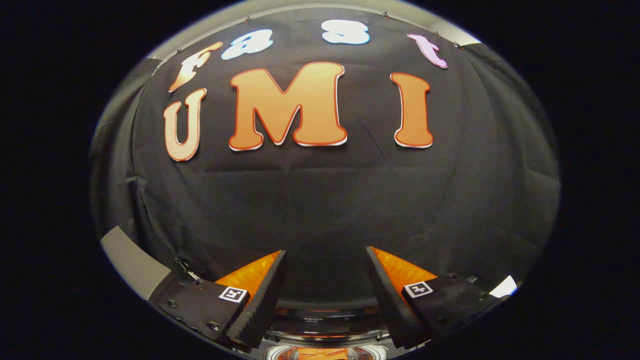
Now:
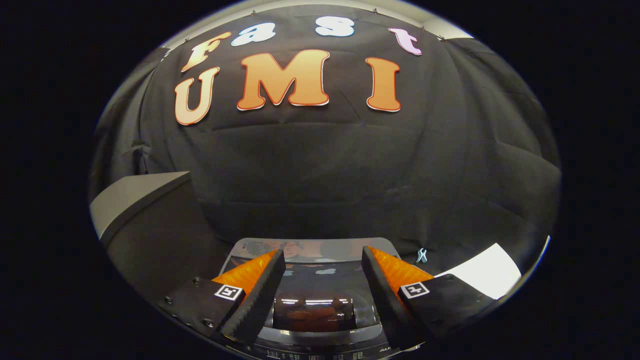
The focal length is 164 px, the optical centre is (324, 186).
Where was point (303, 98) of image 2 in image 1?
[312, 135]
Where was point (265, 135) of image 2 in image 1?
[267, 183]
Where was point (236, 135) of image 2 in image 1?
[233, 181]
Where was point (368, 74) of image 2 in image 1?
[395, 96]
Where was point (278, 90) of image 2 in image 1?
[279, 123]
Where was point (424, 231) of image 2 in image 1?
[443, 266]
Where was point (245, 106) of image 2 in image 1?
[238, 145]
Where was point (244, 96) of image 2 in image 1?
[236, 130]
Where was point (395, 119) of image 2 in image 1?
[426, 156]
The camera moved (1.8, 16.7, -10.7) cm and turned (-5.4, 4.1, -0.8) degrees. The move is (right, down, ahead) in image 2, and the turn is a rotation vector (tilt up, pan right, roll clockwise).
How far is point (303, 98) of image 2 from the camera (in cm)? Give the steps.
Same point in image 1: (312, 135)
Lens distortion: too large to triangulate
Depth by eye ≈ 53.1 cm
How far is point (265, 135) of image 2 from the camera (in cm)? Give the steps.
Same point in image 1: (267, 183)
Lens distortion: too large to triangulate
Depth by eye ≈ 57.9 cm
